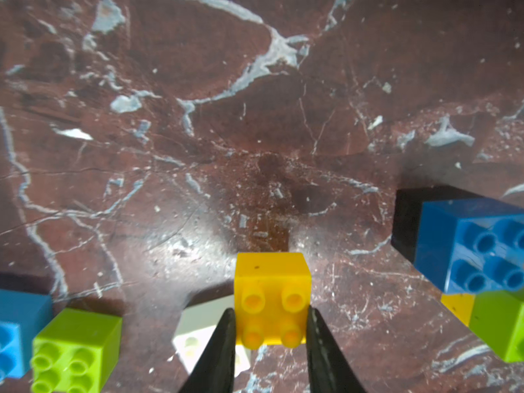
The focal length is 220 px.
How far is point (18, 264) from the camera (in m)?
0.117
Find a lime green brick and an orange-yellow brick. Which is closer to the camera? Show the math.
Lime green brick: at (77, 344), depth ≈ 11.1 cm
Orange-yellow brick: at (273, 280), depth ≈ 8.9 cm
Compare the depths: 8.9 < 11.1
Closer: orange-yellow brick
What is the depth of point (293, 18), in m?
0.096
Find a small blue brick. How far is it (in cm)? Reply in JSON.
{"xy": [477, 236], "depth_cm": 8.1}
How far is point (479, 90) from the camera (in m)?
0.108
